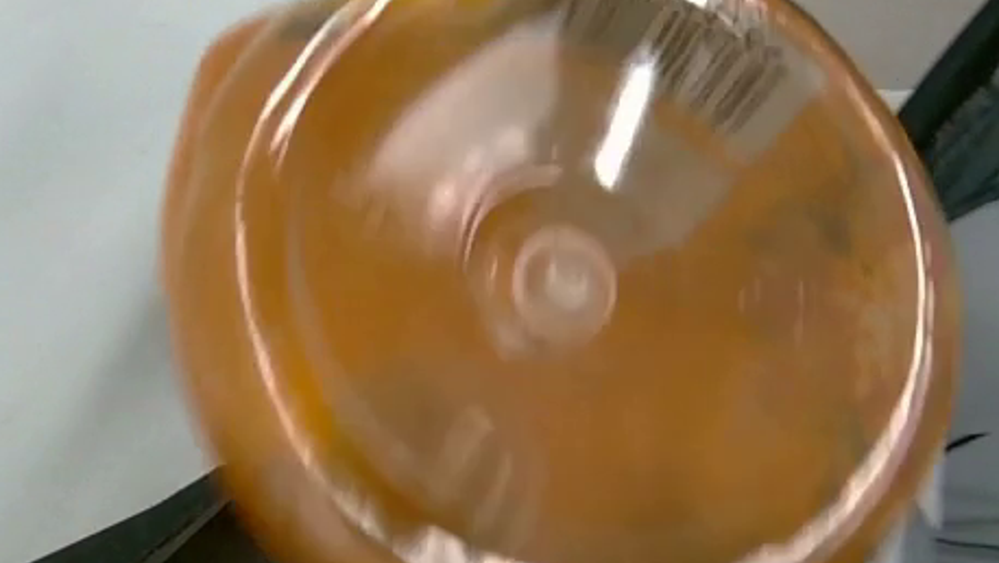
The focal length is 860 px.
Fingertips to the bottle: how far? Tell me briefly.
Estimated at 0.065 m.
